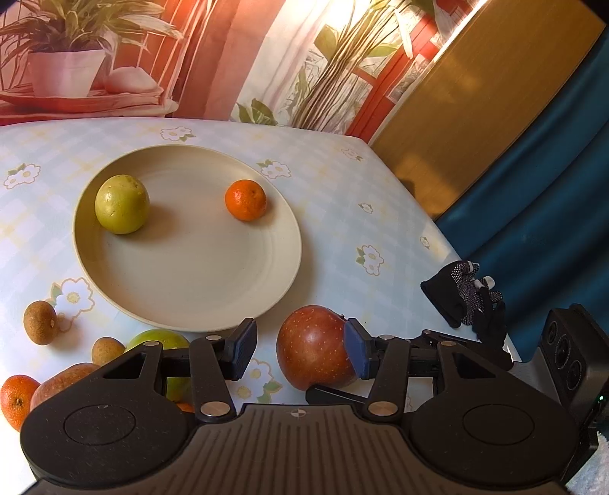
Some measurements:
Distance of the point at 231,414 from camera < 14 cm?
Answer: yes
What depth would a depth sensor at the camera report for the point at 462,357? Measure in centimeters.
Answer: Estimated at 8.2 cm.
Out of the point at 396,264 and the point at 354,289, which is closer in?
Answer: Closer: the point at 354,289
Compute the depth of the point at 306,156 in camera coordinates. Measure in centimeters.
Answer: Approximately 40.8 cm.
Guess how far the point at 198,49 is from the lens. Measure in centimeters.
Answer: Depth: 34.2 cm.
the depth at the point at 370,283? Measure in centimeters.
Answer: About 30.7 cm from the camera.
